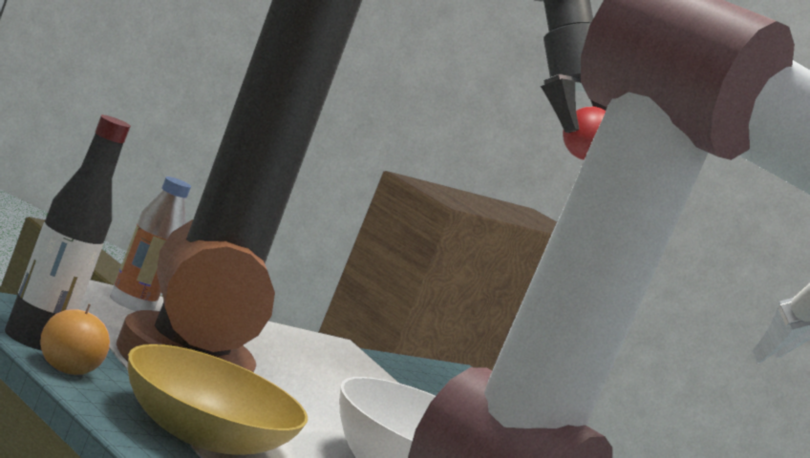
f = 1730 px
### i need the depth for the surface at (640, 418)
~4.74 m.

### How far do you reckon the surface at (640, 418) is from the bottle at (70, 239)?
~3.28 m.

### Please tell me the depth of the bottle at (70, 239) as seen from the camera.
~1.64 m.

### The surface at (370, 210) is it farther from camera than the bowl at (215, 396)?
Yep.

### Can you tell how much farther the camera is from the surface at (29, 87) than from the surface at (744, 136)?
~4.05 m.

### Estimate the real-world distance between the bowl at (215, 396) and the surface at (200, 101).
~3.49 m.

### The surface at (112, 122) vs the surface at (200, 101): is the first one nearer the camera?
Yep.

